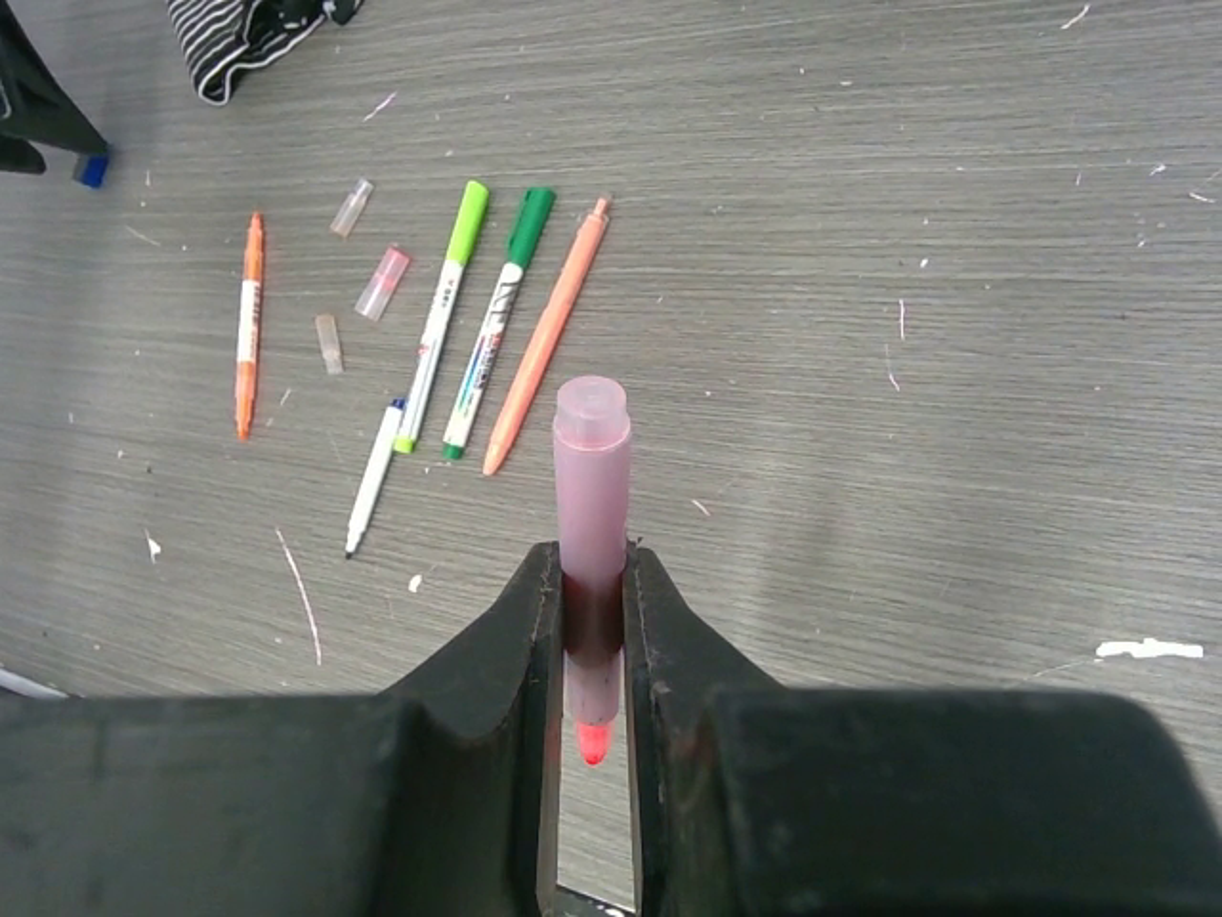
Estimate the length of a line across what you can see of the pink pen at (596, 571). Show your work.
Physical size ≈ 1.0 cm
Edge pixels: (562, 571), (623, 571)
Size in the image = 623 − 562 = 61 px
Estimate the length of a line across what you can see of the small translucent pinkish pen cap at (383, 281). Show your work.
Physical size ≈ 4.0 cm
Edge pixels: (364, 316), (400, 251)
Size in the image = √((400 − 364)² + (316 − 251)²) = 74 px
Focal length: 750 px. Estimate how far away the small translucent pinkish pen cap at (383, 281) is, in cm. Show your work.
Distance from the camera = focal length × physical size / size in the image = 750 × 4.0 / 74 = 40.5 cm
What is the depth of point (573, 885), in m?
0.33
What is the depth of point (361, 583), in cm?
38.9
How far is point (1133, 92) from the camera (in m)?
0.29
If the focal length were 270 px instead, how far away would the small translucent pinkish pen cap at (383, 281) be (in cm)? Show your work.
Distance from the camera = focal length × physical size / size in the image = 270 × 4.0 / 74 = 14.6 cm
